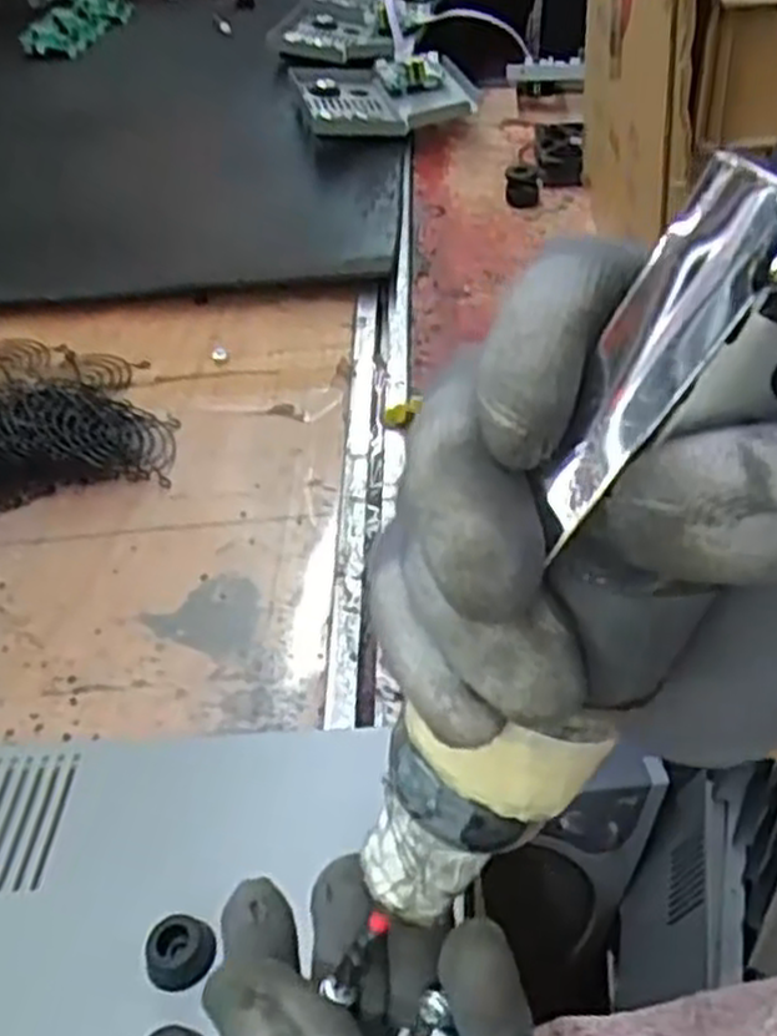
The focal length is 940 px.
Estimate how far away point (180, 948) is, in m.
0.332
